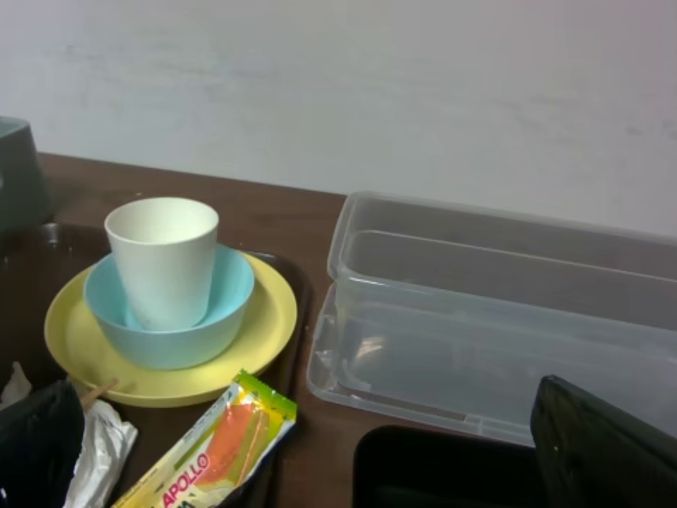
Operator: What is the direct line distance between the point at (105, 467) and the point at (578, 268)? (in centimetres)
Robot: 35.5 centimetres.
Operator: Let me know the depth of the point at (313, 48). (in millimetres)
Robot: 530 millimetres.
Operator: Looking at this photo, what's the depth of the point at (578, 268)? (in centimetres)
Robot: 37.1 centimetres.
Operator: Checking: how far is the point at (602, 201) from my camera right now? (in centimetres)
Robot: 58.1 centimetres.
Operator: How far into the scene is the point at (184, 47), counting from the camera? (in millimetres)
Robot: 540 millimetres.
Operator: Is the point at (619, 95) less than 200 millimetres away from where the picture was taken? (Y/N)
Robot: N.
